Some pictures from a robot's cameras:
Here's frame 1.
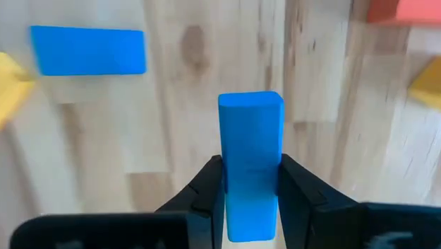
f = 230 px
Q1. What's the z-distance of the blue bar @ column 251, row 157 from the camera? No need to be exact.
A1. The picture puts the blue bar @ column 251, row 157 at a depth of 91 mm.

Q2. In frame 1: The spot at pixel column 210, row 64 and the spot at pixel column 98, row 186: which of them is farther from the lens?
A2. Of the spot at pixel column 210, row 64 and the spot at pixel column 98, row 186, the more distant from the viewpoint is the spot at pixel column 98, row 186.

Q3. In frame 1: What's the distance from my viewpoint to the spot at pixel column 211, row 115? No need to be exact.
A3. The distance between the lens and the spot at pixel column 211, row 115 is 182 mm.

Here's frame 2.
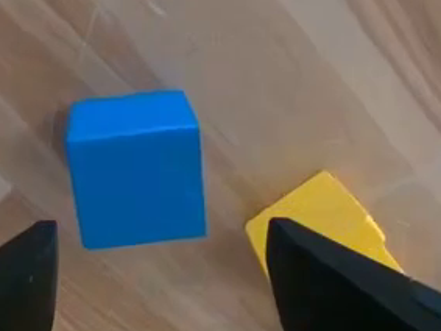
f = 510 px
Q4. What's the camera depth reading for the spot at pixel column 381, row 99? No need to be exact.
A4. The range from the camera to the spot at pixel column 381, row 99 is 155 mm.

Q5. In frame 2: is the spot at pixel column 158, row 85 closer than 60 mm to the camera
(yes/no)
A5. No.

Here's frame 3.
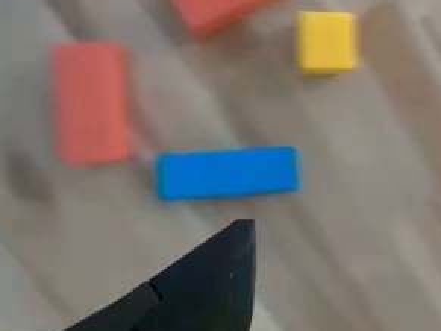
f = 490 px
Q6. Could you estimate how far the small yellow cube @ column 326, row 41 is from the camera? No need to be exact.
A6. From where the picture was taken, the small yellow cube @ column 326, row 41 is about 256 mm away.

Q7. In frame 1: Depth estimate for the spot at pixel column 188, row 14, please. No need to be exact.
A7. The distance between the camera and the spot at pixel column 188, row 14 comes out to 160 mm.

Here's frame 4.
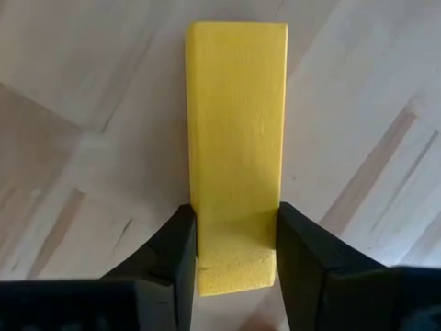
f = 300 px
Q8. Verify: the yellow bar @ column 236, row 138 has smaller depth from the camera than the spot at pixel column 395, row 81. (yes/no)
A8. Yes.

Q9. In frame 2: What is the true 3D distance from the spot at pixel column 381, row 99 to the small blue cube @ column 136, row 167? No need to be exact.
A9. distance from the spot at pixel column 381, row 99 to the small blue cube @ column 136, row 167 is roughly 78 mm

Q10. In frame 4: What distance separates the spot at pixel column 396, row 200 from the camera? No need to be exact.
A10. By my estimate, the spot at pixel column 396, row 200 is 127 mm from the camera.

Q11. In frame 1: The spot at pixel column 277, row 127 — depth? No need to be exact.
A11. The picture puts the spot at pixel column 277, row 127 at a depth of 86 mm.

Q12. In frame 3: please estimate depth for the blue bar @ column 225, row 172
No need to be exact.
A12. The blue bar @ column 225, row 172 sits 279 mm from the camera.

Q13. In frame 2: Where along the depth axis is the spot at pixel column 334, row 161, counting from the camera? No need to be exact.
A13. The z-distance from the camera to the spot at pixel column 334, row 161 is 160 mm.

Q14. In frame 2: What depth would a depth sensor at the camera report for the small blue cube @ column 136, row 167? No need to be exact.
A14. By my estimate, the small blue cube @ column 136, row 167 is 114 mm from the camera.

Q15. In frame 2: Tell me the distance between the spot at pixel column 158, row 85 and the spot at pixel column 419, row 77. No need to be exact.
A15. The Euclidean distance from the spot at pixel column 158, row 85 to the spot at pixel column 419, row 77 measures 74 mm.

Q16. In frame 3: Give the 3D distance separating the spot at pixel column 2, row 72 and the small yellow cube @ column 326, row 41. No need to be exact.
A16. The actual distance between the spot at pixel column 2, row 72 and the small yellow cube @ column 326, row 41 is close to 179 mm.

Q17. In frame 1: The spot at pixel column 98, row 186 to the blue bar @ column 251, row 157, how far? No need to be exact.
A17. The spot at pixel column 98, row 186 and the blue bar @ column 251, row 157 sit about 175 mm from each other.

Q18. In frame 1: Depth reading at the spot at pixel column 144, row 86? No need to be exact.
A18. The spot at pixel column 144, row 86 lies at roughly 178 mm from the camera.

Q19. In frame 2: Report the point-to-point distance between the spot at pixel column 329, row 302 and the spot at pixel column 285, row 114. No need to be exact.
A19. The actual distance between the spot at pixel column 329, row 302 and the spot at pixel column 285, row 114 is close to 75 mm.

